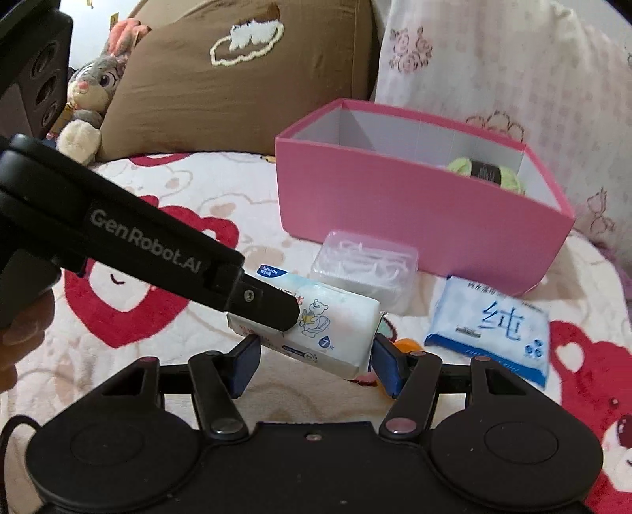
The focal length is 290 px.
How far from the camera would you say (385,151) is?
0.405 meters

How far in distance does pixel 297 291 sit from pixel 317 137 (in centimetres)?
25.6

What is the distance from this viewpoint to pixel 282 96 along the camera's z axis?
39.3 centimetres

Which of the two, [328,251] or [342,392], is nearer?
[342,392]

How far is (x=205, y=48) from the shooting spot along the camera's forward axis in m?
0.399

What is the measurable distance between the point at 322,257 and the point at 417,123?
256mm

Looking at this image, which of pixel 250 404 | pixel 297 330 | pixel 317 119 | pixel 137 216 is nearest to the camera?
pixel 137 216

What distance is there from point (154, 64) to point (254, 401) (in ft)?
2.191

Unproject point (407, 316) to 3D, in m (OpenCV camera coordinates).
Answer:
(0.082, 0.037, 0.247)

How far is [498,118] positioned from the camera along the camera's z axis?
30.9 cm

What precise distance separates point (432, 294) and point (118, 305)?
0.313 m

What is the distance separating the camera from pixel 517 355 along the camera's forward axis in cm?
18.8

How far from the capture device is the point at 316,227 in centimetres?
29.9

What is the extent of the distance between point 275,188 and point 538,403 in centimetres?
39.0

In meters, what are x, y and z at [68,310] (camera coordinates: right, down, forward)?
(-0.266, 0.039, 0.237)

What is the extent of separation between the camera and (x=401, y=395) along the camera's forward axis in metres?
0.070

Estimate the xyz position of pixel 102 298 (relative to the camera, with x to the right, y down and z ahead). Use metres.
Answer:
(-0.225, 0.025, 0.256)

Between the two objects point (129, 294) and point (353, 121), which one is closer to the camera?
point (129, 294)

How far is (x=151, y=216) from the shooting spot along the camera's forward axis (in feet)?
0.211

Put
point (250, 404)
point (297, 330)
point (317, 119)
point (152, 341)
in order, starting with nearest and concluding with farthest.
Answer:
point (297, 330) < point (250, 404) < point (152, 341) < point (317, 119)

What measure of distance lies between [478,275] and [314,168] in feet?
0.612

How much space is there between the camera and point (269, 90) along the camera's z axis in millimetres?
393

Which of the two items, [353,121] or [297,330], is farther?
[353,121]
